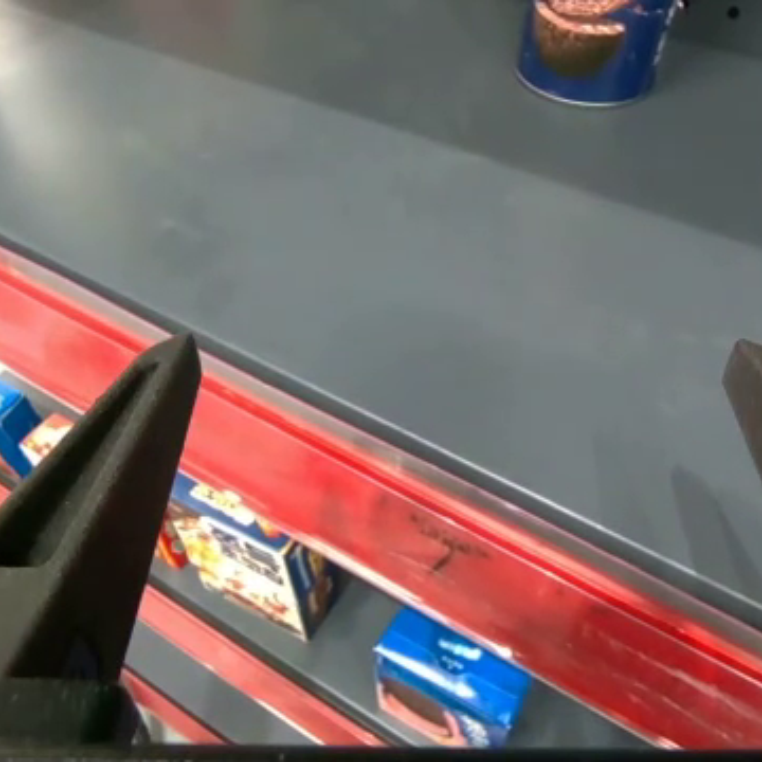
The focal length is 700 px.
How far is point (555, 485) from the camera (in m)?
0.169
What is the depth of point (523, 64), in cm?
28.8
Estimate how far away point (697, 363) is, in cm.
19.2
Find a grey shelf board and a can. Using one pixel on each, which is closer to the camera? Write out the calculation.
Grey shelf board: pixel (443, 276), depth ≈ 21.1 cm
Can: pixel (597, 49), depth ≈ 26.7 cm
Depths: 21.1 < 26.7
Closer: grey shelf board
